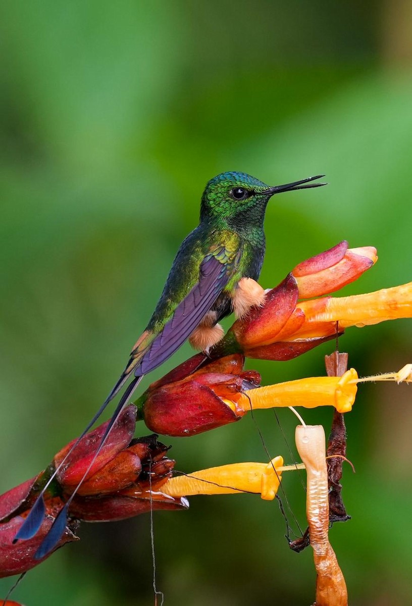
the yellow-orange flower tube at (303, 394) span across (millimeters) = 6
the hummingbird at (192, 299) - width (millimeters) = 19
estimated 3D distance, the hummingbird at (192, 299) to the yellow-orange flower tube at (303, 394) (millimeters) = 41
